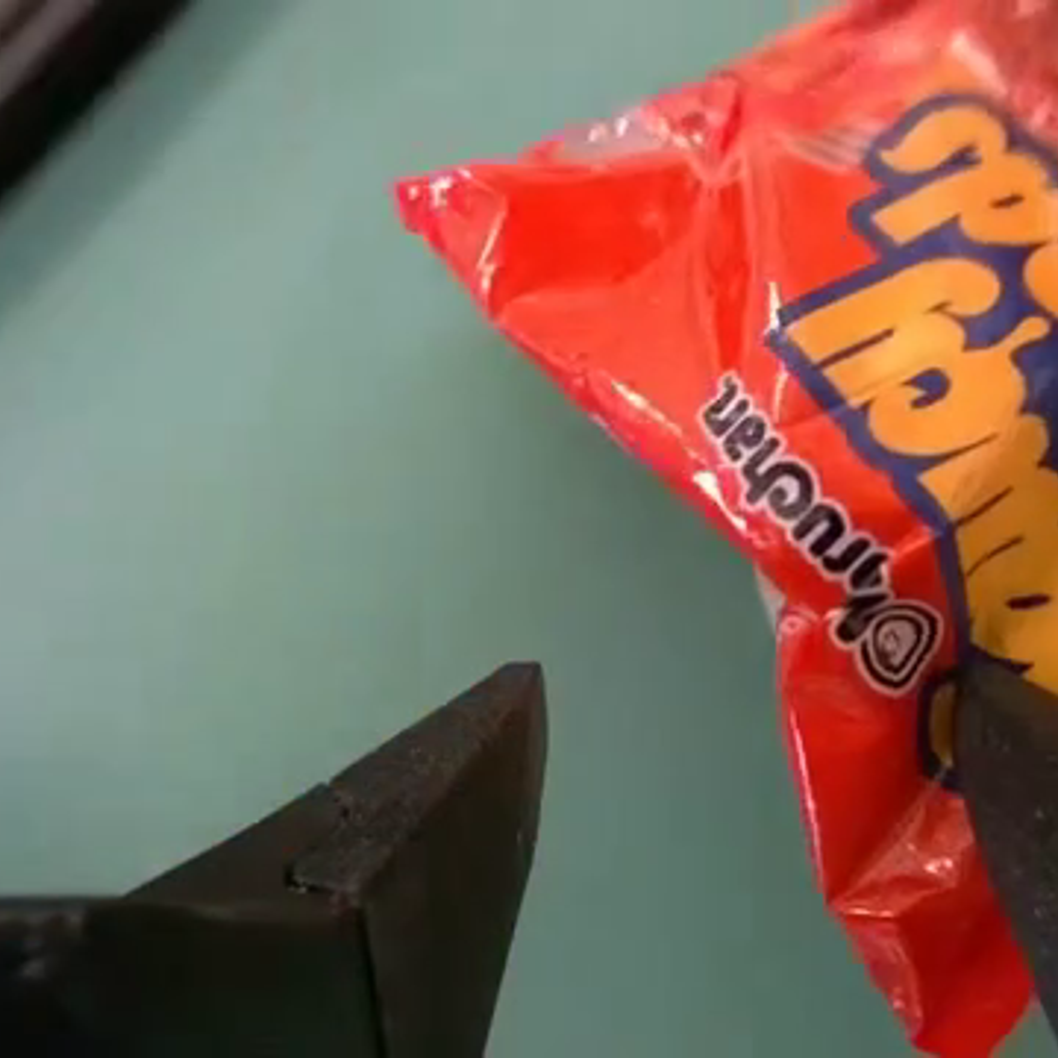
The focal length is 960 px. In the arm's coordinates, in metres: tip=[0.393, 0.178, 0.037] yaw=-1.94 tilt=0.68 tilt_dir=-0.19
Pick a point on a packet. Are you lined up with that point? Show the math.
Packet: pixel (1041, 442)
Where the gripper would land if lowered vertically: (770, 741)
Offset right in the picture ≈ 0.033 m
Offset up in the picture ≈ 0.027 m
Picture right, in the arm's axes = (cos(yaw), sin(yaw)) = (cos(-1.94), sin(-1.94)) = (-0.361, -0.933)
Picture up, in the arm's axes = (-sin(yaw), cos(yaw)) = (0.933, -0.361)
Move = offset right × picture right + offset up × picture up = 0.033 × (-0.361, -0.933) + 0.027 × (0.933, -0.361) = (0.013, -0.041) m
New position = tip + move = (0.393, 0.178) + (0.013, -0.041) = (0.406, 0.137) m
Length of the move = √(0.013² + (-0.041)²) = 0.043 m
Lined up (within 0.02 m)? 0.043 ≥ 0.02, so no
